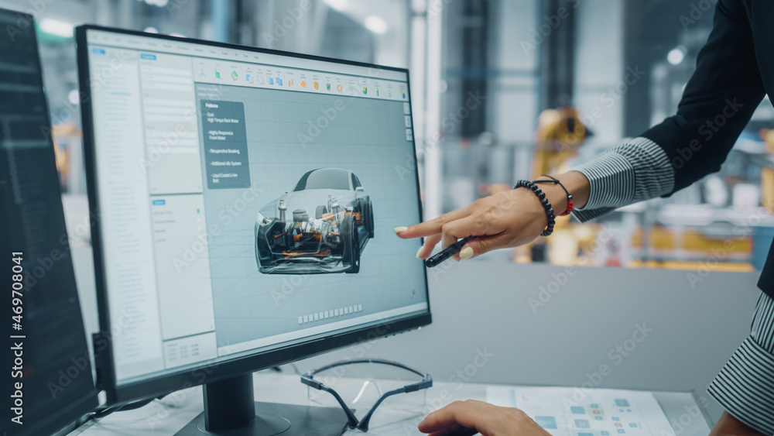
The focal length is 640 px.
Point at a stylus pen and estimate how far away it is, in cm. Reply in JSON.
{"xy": [447, 252], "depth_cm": 64.5}
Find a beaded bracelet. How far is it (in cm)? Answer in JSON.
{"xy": [544, 204], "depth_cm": 70.9}
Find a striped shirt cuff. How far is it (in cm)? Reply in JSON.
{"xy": [625, 177], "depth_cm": 78.0}
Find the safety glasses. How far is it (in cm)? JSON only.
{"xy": [366, 386], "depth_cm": 83.7}
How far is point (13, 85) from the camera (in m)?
0.613
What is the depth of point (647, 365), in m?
0.872
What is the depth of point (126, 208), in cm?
55.3
